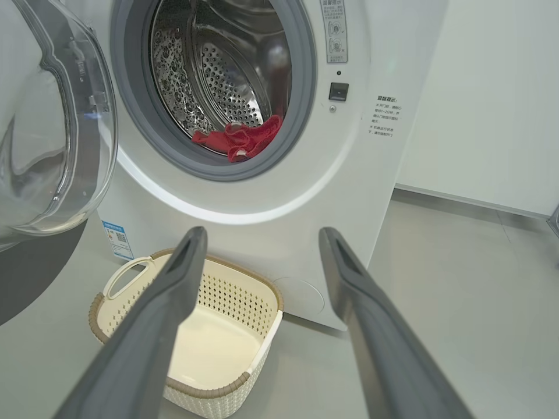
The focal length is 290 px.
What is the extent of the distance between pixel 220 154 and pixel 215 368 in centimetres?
38.2

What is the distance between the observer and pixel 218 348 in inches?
20.82

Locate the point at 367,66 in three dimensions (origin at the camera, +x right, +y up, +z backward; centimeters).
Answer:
(9.7, 15.9, -32.5)

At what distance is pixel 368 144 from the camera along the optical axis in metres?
0.362

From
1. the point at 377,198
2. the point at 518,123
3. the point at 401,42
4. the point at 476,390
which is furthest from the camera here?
the point at 518,123

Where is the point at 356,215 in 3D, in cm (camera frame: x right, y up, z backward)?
(10.8, -0.8, -41.8)

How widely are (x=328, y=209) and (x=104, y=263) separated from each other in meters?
0.578

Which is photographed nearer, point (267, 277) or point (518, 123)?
point (267, 277)

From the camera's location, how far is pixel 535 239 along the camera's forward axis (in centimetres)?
91.6

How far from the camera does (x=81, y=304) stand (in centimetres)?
56.8

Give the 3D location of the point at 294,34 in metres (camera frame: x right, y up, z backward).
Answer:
(0.017, 0.202, -0.329)

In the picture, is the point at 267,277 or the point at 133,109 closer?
the point at 133,109

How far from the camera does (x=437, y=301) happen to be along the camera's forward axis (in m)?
0.685

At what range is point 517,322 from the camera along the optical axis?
65.6 centimetres

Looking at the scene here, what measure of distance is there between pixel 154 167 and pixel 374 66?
1.266 feet

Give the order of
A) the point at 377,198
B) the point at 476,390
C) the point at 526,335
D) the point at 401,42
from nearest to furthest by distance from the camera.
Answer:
the point at 401,42 < the point at 377,198 < the point at 476,390 < the point at 526,335

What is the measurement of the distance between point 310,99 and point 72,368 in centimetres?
58.8

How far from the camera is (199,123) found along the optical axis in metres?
0.585

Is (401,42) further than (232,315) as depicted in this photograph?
No

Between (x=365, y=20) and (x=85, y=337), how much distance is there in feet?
2.207

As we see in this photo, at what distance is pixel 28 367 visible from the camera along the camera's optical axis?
0.452 meters

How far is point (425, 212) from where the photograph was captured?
995 mm

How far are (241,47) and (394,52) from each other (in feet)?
1.584
